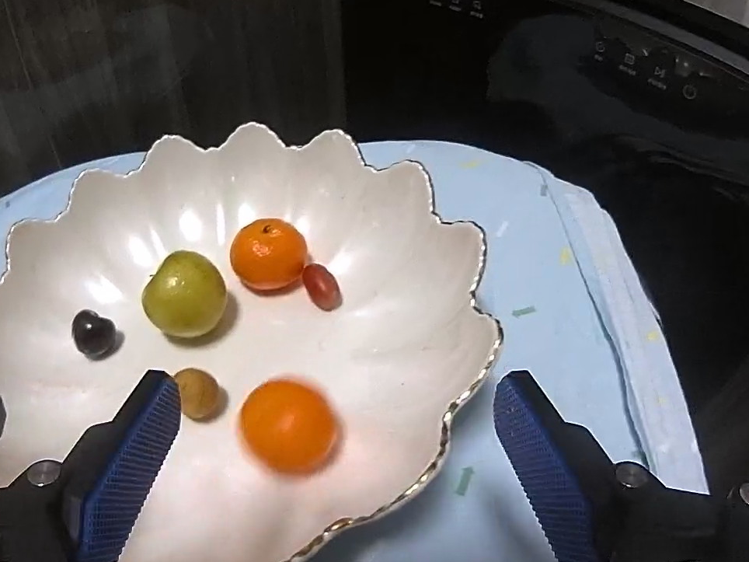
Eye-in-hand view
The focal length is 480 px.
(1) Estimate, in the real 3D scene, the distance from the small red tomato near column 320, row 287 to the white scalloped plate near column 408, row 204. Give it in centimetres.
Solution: Estimated: 6.9 centimetres.
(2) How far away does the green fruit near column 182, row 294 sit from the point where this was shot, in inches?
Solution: It's 9.6 inches away.
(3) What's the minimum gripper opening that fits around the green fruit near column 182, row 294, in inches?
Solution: About 1.8 inches, judging by the image.
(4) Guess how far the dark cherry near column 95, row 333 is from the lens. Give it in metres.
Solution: Depth: 0.250 metres.
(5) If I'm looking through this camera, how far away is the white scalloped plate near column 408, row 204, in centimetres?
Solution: Looks like 26.7 centimetres.
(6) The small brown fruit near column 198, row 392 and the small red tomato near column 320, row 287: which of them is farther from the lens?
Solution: The small red tomato is further.
